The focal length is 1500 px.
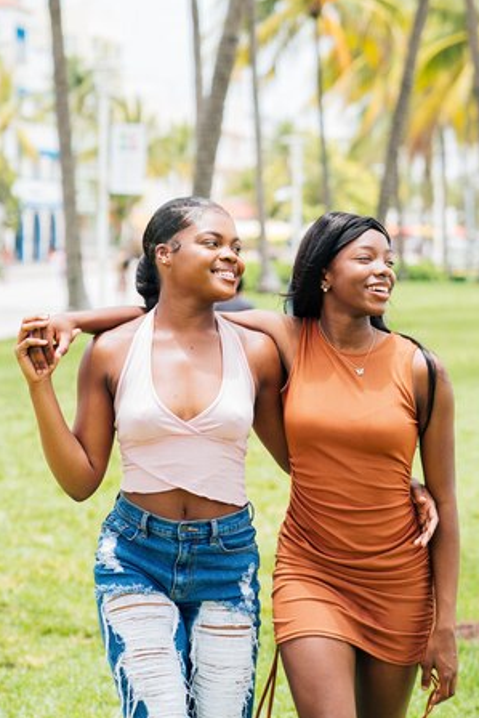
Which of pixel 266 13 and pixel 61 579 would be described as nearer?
pixel 61 579

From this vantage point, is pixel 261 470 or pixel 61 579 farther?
pixel 261 470

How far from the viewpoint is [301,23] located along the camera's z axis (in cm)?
3942

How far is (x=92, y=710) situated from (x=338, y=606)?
8.30ft

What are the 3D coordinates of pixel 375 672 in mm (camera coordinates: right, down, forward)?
(354, 814, 3903)

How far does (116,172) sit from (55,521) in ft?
56.2

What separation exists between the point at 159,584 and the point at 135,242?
22210mm

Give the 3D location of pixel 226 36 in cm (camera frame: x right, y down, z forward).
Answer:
(-15, -366, 1703)

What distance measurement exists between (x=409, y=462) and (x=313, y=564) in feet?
1.20

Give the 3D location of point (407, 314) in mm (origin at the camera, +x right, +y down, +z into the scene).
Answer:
(3455, -905, 30821)

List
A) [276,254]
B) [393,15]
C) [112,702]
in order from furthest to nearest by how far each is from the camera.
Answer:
[276,254]
[393,15]
[112,702]

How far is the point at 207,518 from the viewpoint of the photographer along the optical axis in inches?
149

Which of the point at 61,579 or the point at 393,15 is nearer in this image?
the point at 61,579

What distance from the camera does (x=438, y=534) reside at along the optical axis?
394cm

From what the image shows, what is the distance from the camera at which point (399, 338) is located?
159 inches

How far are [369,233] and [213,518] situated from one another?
867mm

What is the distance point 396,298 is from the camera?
3694cm

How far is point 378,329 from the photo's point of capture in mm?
4095

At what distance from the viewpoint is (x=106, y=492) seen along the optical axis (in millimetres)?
10796

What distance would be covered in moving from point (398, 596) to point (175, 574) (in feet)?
1.94

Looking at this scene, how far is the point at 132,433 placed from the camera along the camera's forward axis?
12.4ft

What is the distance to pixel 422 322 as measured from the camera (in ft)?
93.3

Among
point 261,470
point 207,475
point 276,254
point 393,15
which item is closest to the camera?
point 207,475
